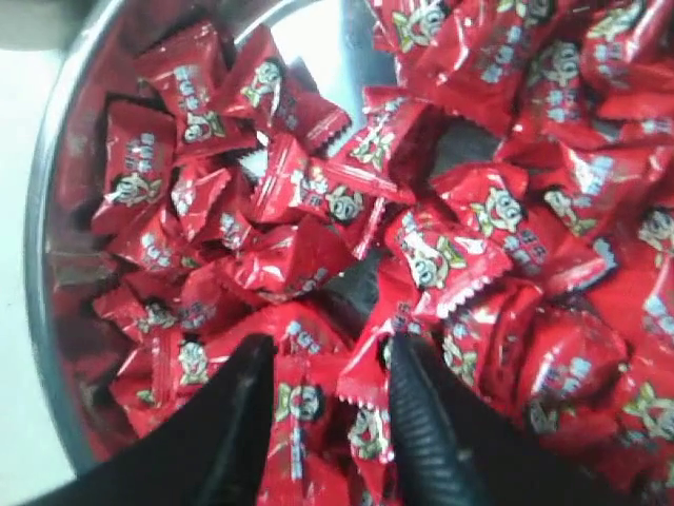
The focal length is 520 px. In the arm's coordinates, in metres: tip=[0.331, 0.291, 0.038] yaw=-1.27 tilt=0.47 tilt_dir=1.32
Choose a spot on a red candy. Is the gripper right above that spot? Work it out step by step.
Red candy: pixel (185, 69)
Going straight down, the gripper lands at: (378, 327)
Error right in the picture: about -0.069 m
Error up in the picture: about 0.077 m
Picture right, in the arm's axes = (cos(yaw), sin(yaw)) = (cos(-1.27), sin(-1.27)) = (0.296, -0.955)
Picture up, in the arm's axes = (-sin(yaw), cos(yaw)) = (0.955, 0.296)
Move = error right * picture right + error up * picture up = -0.069 * (0.296, -0.955) + 0.077 * (0.955, 0.296) = (0.053, 0.089) m
Target = tip + move = (0.331, 0.291) + (0.053, 0.089) = (0.384, 0.380) m
Distance to move = sqrt(0.053^2 + 0.089^2) = 0.104 m
Lined up (within 0.02 m)? 0.104 >= 0.02, so no
